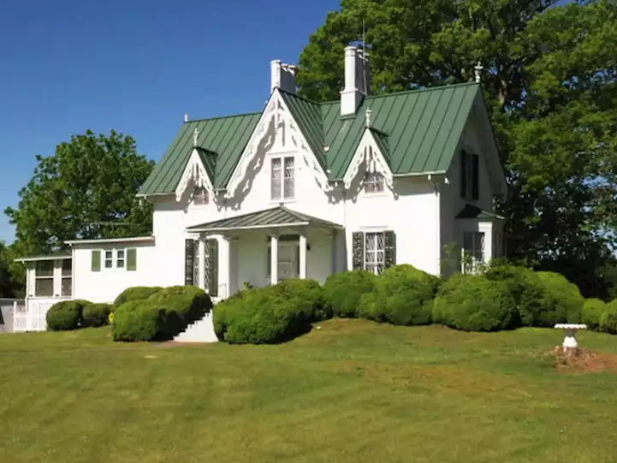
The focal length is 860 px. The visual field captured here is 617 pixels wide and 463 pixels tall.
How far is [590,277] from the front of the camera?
36690 mm

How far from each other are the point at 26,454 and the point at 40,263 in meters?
30.7

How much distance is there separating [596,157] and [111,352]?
20.1 metres

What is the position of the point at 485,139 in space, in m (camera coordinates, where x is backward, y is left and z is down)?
(-34.53, -7.00, -3.66)

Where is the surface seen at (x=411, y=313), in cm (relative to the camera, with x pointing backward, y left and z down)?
(-2525, -300, 241)

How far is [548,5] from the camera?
129 ft

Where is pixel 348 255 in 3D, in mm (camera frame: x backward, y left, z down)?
(-31606, -1466, 886)

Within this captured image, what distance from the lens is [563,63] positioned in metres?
34.8

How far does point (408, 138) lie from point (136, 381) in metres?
18.3

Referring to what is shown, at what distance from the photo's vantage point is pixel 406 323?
25.3 metres

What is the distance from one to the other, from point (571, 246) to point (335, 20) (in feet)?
48.2

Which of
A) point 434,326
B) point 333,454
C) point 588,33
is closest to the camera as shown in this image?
point 333,454

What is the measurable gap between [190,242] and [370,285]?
1013 centimetres

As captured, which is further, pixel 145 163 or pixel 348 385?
pixel 145 163

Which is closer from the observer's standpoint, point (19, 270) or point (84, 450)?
point (84, 450)

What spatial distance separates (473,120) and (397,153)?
393 centimetres

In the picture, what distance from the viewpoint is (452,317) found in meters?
24.4

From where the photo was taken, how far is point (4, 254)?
66.6 metres

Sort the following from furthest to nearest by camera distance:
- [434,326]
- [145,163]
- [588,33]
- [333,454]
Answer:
[145,163] > [588,33] > [434,326] > [333,454]

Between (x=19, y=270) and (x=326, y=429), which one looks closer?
(x=326, y=429)

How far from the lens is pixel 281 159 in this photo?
33236mm

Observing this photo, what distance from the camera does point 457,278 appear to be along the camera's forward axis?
84.2 ft

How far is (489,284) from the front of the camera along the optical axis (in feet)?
80.7
